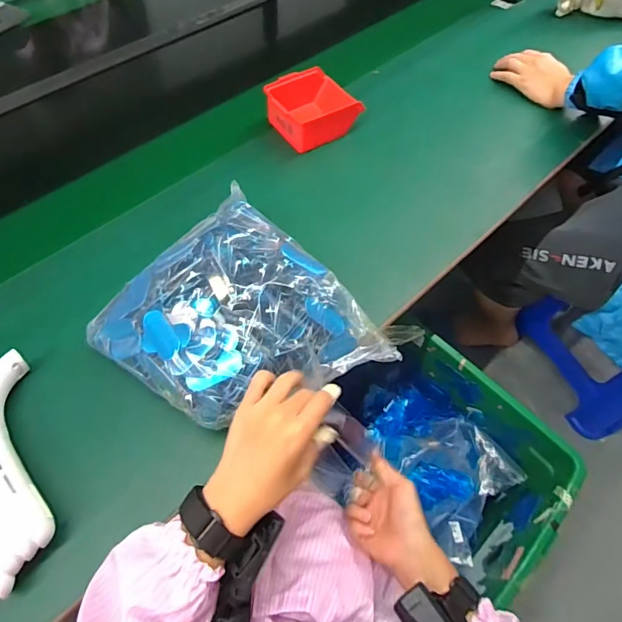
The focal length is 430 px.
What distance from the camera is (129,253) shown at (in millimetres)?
583

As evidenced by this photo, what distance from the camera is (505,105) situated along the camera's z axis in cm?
75.9

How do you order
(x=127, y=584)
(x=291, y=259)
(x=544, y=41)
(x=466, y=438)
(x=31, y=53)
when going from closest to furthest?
(x=127, y=584) → (x=291, y=259) → (x=466, y=438) → (x=544, y=41) → (x=31, y=53)

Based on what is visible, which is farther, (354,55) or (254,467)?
(354,55)

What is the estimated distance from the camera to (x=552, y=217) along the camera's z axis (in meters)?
0.875

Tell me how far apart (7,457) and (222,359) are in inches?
9.06

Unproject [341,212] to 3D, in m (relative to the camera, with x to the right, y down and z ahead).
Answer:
(0.052, -0.175, 0.742)

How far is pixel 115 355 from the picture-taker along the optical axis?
0.461 meters

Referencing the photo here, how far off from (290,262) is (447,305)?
733mm

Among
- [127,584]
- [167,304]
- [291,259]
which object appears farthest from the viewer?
[291,259]

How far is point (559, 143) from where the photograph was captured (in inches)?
27.68

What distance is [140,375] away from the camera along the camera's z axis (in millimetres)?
458

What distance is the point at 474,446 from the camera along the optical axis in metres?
0.724

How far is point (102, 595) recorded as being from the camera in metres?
0.356

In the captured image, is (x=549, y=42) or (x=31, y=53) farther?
(x=31, y=53)

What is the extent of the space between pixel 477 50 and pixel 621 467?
1.107m

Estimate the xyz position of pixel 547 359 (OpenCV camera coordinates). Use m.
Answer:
(0.630, 0.121, 1.230)

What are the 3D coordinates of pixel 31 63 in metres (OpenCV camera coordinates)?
(-0.889, -0.786, 1.215)

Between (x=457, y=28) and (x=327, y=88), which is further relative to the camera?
(x=457, y=28)

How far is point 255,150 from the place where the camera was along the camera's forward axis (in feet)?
2.249

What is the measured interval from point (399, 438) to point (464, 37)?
833mm

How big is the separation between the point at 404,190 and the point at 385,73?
250 mm

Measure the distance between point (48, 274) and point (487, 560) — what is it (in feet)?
2.320
